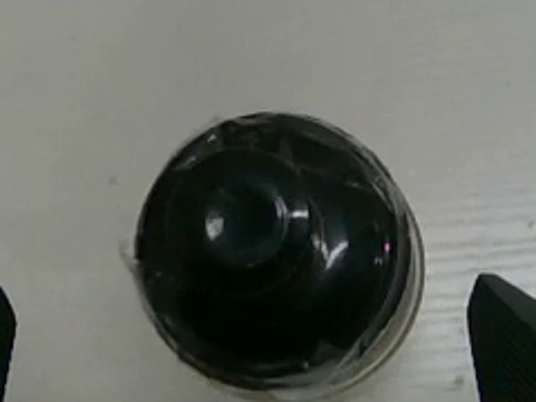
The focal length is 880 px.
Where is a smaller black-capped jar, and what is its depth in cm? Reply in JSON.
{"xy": [275, 240], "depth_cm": 14.4}
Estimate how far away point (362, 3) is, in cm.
30.1
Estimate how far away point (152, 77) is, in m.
0.307
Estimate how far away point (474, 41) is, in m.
0.292
